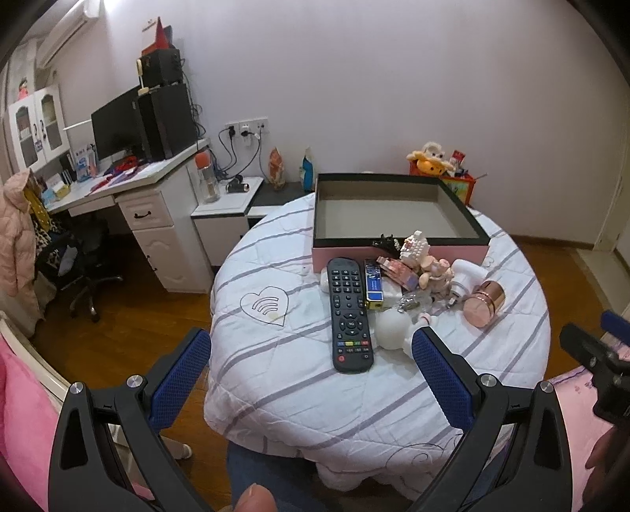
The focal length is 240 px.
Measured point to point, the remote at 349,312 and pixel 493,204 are 165.2 centimeters apart.
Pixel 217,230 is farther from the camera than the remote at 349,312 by 88.1 centimeters.
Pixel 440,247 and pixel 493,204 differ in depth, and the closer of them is pixel 440,247.
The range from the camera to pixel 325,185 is 50.8 centimeters.
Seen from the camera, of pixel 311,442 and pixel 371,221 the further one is pixel 371,221.
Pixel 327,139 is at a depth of 118.6 centimeters.
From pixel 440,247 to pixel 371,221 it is 15.6 centimeters.
